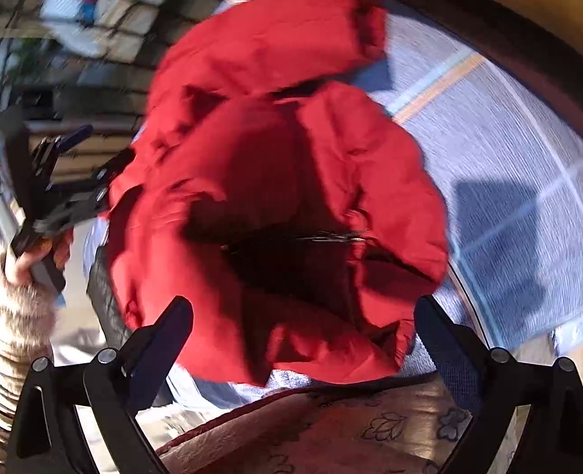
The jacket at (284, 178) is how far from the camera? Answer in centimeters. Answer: 26.6
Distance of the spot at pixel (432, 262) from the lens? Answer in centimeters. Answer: 24.8
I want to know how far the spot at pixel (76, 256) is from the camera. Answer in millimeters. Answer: 1142
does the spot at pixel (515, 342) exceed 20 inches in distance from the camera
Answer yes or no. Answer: No
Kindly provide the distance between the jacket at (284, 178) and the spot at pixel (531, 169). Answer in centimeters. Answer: 27.1
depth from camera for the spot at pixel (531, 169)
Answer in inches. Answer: 8.1
